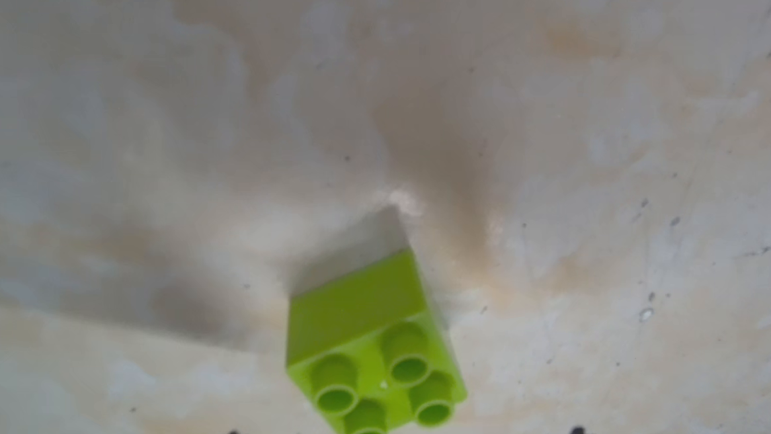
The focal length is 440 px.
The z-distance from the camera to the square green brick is 92 mm.
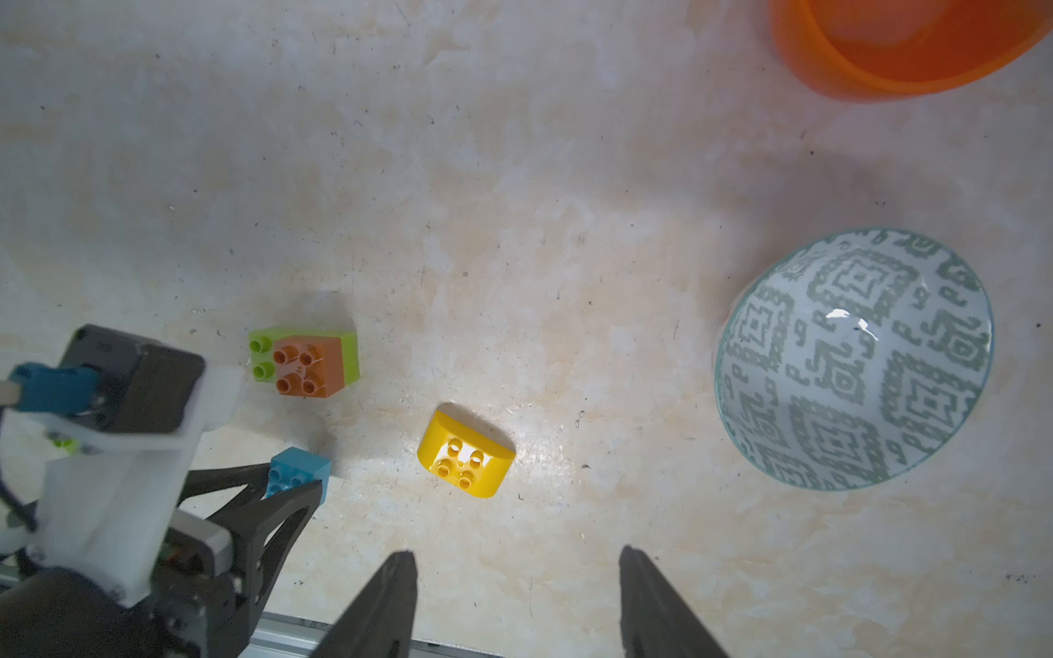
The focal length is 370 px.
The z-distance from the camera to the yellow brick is 240 mm.
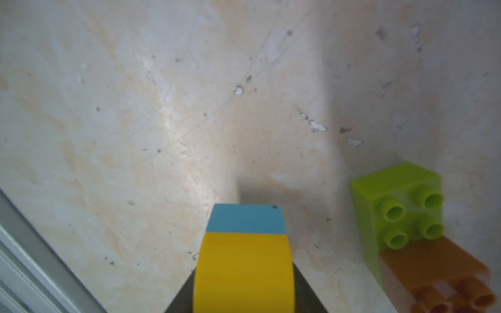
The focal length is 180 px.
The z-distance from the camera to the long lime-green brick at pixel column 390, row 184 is 86 mm.
